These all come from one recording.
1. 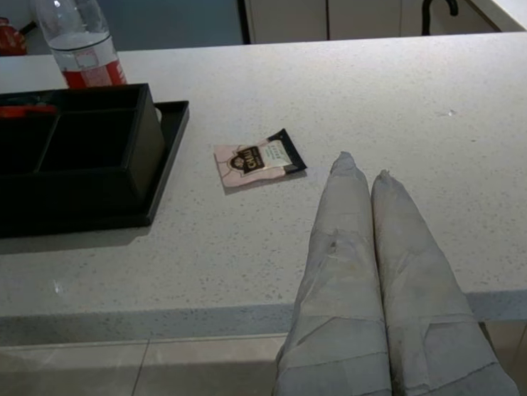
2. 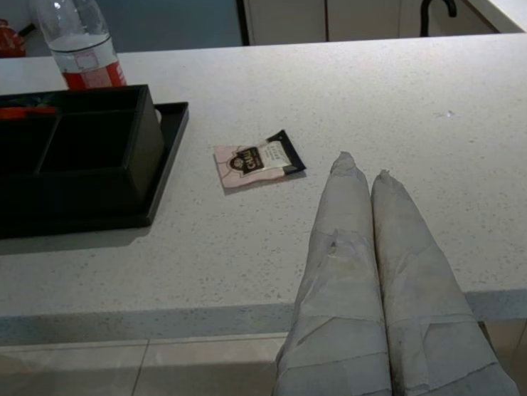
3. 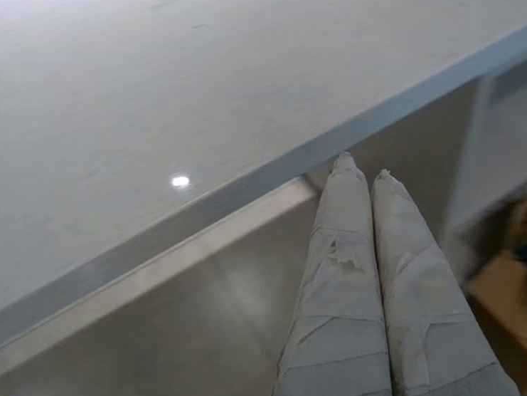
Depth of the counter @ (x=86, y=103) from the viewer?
49.3 cm

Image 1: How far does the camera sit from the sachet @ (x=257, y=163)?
51.8 cm

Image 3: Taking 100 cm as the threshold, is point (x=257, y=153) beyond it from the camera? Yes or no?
no

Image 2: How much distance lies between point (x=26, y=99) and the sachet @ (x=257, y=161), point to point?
24.1 cm

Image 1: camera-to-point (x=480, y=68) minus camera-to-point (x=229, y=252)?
25.8 cm

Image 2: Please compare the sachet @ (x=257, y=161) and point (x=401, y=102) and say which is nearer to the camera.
the sachet @ (x=257, y=161)

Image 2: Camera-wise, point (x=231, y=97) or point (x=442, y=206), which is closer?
point (x=442, y=206)

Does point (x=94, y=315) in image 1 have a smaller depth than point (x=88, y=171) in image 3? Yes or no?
yes

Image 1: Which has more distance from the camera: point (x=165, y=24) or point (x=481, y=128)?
point (x=165, y=24)

